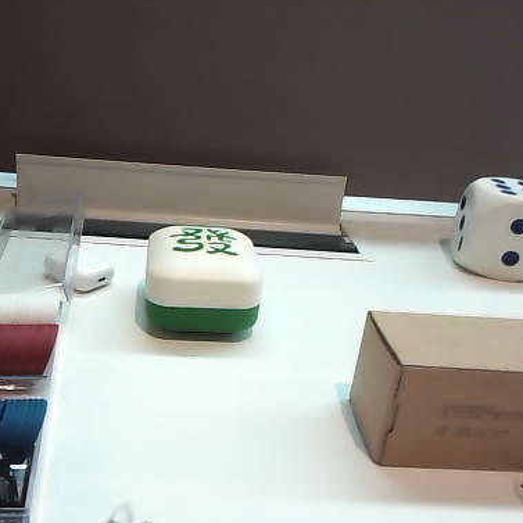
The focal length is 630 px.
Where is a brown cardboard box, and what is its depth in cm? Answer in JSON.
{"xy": [451, 391], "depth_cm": 33.9}
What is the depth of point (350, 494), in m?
0.337
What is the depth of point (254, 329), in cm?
49.2
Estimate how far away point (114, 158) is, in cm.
73.0
